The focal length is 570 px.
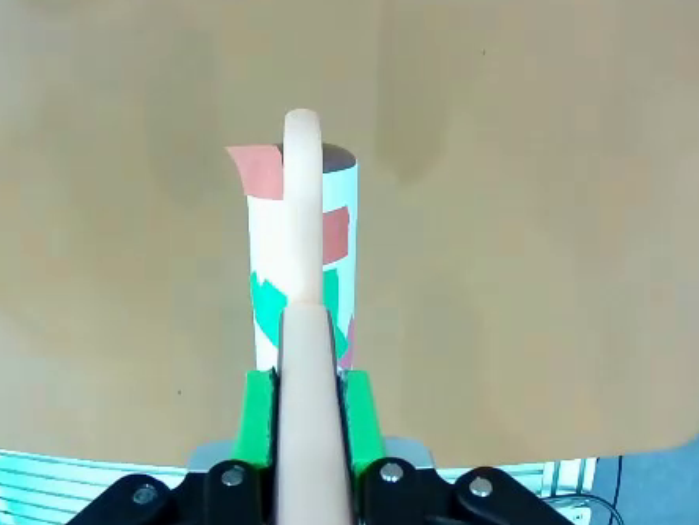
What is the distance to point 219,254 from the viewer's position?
43.4 cm

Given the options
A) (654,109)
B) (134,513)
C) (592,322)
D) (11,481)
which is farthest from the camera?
(11,481)

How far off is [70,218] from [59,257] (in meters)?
0.040

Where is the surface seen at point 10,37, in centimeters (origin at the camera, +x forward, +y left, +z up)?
(39.6, 28.4, 19.2)

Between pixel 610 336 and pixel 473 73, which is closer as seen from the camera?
pixel 473 73

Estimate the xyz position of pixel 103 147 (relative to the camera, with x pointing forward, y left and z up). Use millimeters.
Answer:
(418, 194, 92)

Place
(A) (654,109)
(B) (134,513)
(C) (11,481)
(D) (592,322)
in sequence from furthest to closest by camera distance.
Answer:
(C) (11,481) > (D) (592,322) > (A) (654,109) > (B) (134,513)

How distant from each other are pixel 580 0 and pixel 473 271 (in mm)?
210

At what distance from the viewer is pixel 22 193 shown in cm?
44.0

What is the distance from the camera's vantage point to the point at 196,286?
0.445 m

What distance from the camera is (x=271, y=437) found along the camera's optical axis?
13.1cm

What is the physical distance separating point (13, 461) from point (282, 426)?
751 millimetres

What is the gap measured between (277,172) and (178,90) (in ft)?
0.839

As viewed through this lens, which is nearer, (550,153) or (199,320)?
(550,153)

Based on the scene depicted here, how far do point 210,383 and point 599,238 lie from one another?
335mm

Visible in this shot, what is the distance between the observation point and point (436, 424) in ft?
1.500

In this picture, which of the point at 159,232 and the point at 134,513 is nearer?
the point at 134,513

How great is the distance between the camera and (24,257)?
459 millimetres

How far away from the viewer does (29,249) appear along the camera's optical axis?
457 mm

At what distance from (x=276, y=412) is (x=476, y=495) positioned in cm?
5.7

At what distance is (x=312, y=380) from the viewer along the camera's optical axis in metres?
0.145

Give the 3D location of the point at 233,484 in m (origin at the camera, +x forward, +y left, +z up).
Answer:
(0.108, 0.023, -0.045)

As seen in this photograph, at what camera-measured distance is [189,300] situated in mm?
450
